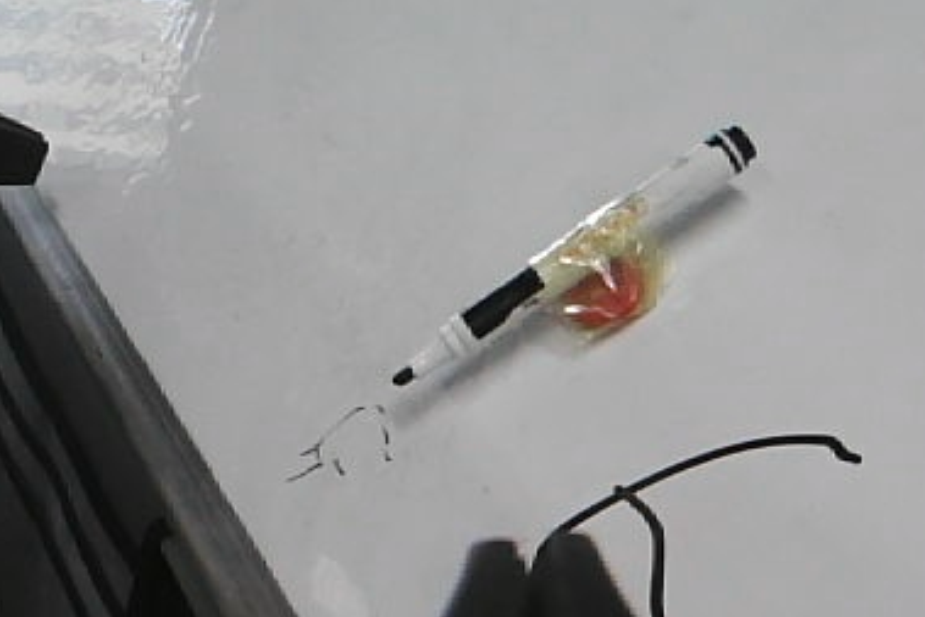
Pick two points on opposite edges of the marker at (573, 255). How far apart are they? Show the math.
True size ≈ 14.6 cm
Edge pixels: (394, 377), (748, 137)
Size in the image = √((748 - 394)² + (377 - 137)²) = 428 px
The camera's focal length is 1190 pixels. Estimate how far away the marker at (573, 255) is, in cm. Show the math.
Depth = focal length × true size / size in the image = 1190 × 14.6 / 428 = 40.6 cm
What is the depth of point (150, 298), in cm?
49.4
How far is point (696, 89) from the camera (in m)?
0.437
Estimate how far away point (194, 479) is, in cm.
42.3
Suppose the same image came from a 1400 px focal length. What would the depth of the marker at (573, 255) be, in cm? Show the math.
Depth = focal length × true size / size in the image = 1400 × 14.6 / 428 = 47.8 cm
